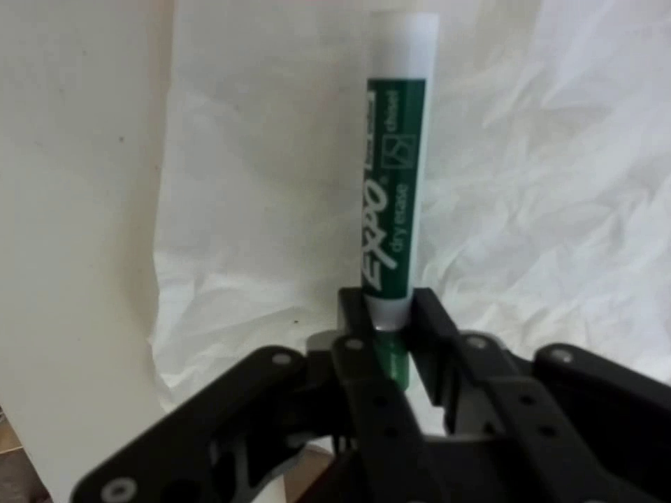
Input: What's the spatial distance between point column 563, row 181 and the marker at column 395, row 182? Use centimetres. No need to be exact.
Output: 7 centimetres
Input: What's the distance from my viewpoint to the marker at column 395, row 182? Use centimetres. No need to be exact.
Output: 14 centimetres
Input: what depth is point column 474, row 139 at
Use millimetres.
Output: 173 millimetres
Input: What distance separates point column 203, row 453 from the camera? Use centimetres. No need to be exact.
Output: 9 centimetres
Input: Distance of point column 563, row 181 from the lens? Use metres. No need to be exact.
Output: 0.18 metres
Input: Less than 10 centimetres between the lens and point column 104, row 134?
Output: no
